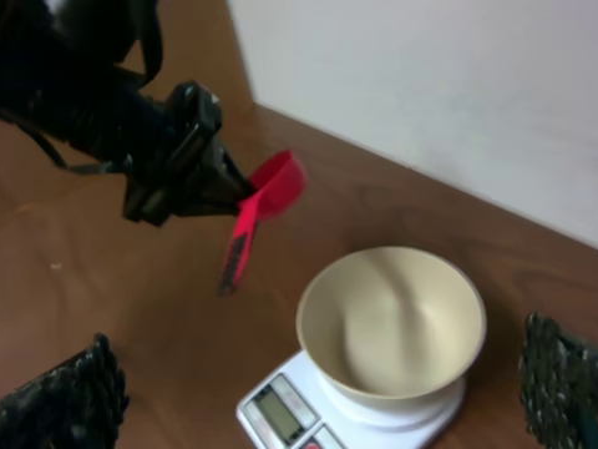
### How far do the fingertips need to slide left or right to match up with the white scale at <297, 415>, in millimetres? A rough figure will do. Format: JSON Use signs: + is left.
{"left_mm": 13}

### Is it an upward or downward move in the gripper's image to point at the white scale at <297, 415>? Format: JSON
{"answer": "down"}

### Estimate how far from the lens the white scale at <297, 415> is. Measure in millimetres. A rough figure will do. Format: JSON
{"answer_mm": 398}

